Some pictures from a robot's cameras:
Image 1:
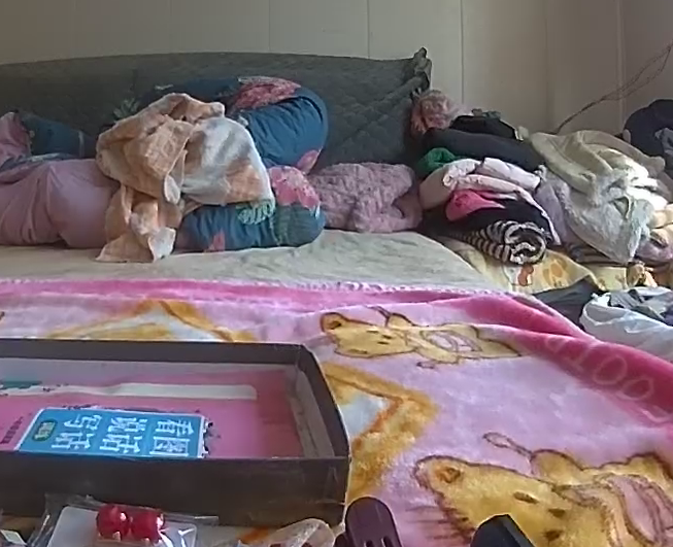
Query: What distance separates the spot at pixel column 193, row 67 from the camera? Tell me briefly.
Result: Estimated at 2.24 metres.
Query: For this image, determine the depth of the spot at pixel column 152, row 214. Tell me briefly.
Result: Depth: 1.33 metres.
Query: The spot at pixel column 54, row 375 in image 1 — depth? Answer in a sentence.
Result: I'd estimate 0.49 metres.
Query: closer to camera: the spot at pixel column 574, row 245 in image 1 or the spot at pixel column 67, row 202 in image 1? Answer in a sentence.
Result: I'd say the spot at pixel column 67, row 202 in image 1.
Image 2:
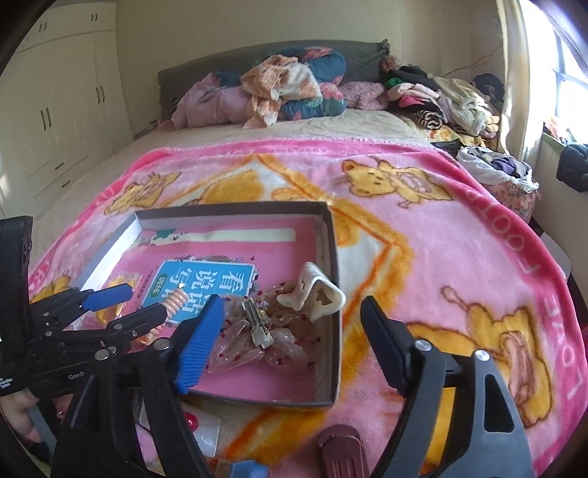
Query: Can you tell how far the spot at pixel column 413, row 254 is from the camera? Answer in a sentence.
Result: The spot at pixel column 413, row 254 sits about 0.24 metres away.
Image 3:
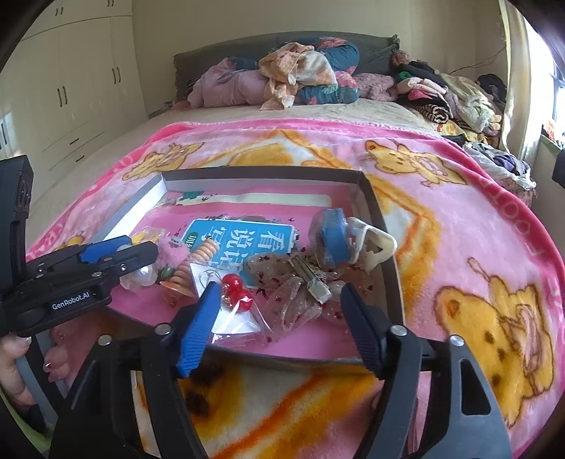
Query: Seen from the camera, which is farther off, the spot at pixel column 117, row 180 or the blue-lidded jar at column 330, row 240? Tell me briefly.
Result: the spot at pixel column 117, row 180
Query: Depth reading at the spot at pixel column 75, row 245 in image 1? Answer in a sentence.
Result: It's 1.39 metres away.
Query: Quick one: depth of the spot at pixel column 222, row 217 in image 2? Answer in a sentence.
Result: That's 0.30 metres.
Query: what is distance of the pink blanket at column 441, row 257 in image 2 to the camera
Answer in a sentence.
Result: Its depth is about 0.23 metres.
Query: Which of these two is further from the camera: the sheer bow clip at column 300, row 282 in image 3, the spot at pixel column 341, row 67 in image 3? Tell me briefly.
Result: Probably the spot at pixel column 341, row 67 in image 3.
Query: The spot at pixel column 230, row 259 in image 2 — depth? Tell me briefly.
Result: Around 0.26 metres.
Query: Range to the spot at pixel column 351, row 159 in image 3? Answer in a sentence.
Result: I'd say 0.38 metres.
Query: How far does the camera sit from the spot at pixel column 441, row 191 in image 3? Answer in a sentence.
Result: Its depth is about 0.28 metres.
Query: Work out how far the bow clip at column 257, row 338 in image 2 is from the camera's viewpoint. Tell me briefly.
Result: Close to 0.15 metres.
